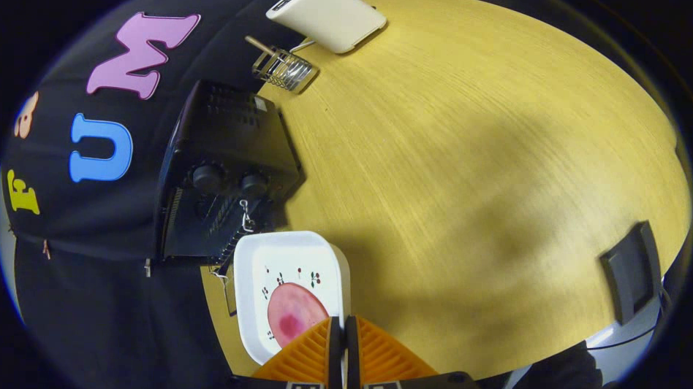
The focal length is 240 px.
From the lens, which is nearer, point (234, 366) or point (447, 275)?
point (447, 275)

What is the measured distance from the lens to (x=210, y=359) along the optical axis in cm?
58.8

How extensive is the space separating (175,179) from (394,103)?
0.938ft

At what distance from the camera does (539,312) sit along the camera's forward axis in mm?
131

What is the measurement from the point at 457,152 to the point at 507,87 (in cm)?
10.6

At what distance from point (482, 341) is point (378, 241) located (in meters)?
0.169

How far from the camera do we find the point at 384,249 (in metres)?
0.252

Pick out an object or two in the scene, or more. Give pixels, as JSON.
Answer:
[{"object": "white plate", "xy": [286, 257]}]

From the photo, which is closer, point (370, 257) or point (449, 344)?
point (449, 344)

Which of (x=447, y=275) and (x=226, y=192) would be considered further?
(x=226, y=192)

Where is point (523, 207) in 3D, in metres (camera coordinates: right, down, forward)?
(0.153, 0.007, 0.166)

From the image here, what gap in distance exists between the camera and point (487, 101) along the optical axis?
0.196 metres

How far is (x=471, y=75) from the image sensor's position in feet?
0.684

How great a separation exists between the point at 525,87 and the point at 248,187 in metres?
0.344

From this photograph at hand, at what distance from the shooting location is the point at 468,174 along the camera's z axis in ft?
0.667

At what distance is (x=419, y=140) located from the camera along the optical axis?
0.800 ft

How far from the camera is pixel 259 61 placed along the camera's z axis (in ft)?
1.300

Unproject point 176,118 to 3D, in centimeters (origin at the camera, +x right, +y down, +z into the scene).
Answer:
(-56.5, -31.7, 62.0)
